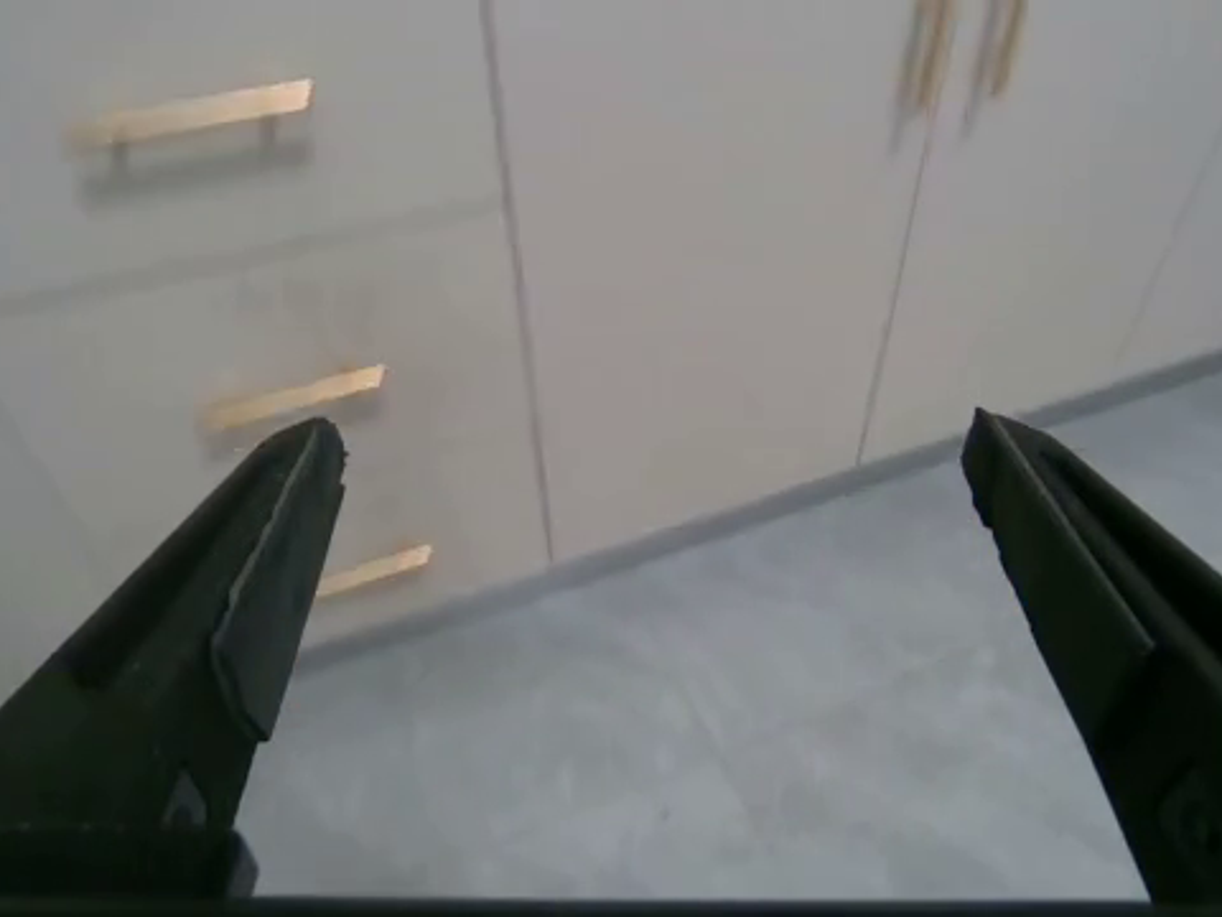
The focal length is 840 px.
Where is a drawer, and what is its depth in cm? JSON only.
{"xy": [110, 370], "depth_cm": 66.2}
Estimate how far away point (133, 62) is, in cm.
54.1
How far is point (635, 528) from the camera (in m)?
1.055
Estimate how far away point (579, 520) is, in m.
1.008
